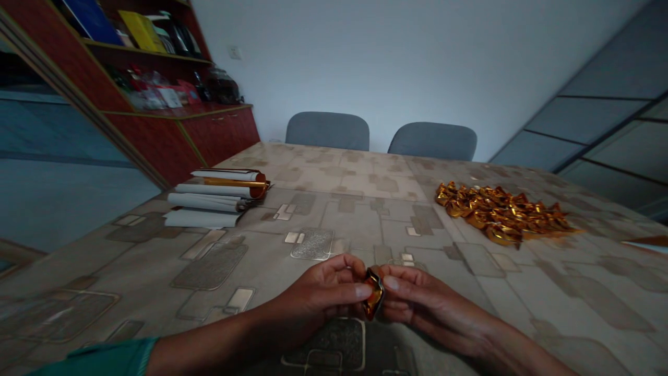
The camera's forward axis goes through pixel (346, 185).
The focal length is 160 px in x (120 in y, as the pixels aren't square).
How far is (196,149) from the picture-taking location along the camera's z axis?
1.045 meters

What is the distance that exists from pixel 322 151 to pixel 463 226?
22.81 inches

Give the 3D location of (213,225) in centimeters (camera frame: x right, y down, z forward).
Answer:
(-25.1, 10.0, 31.0)

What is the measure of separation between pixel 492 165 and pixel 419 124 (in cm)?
41.2

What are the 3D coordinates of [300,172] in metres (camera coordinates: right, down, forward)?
(-0.147, -0.056, 0.525)

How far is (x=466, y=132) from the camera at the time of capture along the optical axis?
2.486 feet

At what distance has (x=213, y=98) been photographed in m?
1.368

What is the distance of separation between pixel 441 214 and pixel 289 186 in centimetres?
40.7

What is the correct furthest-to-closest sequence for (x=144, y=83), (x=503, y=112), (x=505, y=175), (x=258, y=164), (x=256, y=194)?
(x=503, y=112) → (x=144, y=83) → (x=505, y=175) → (x=258, y=164) → (x=256, y=194)

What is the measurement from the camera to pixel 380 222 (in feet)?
1.188

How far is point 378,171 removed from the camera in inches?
23.16

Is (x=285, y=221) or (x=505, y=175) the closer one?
(x=285, y=221)

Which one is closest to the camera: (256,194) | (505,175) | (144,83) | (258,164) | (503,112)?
(256,194)

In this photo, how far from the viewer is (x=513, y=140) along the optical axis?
1567 millimetres

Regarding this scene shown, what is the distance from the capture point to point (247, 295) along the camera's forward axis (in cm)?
21.9

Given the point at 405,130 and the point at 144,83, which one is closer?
the point at 405,130

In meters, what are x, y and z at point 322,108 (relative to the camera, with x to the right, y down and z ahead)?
(-0.241, -1.028, 1.644)

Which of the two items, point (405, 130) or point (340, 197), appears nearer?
point (340, 197)

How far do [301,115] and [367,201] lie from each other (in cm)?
61.1

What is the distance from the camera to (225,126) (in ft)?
4.082

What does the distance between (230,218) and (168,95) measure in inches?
53.95

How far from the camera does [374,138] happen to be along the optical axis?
169.3cm

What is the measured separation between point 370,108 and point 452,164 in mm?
1186
